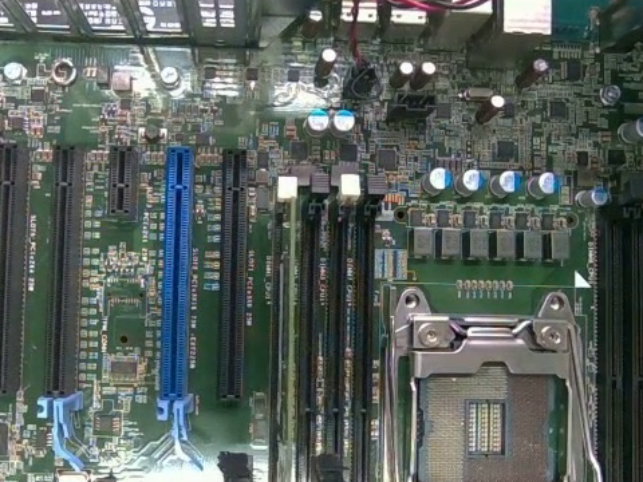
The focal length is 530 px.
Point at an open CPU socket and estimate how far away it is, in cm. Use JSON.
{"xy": [485, 417], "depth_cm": 19.6}
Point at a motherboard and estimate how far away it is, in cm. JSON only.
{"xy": [123, 350], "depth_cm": 19.6}
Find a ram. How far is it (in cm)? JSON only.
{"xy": [290, 376], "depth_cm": 19.5}
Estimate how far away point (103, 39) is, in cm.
19.9
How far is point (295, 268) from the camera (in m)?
0.20
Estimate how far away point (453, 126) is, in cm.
20.3
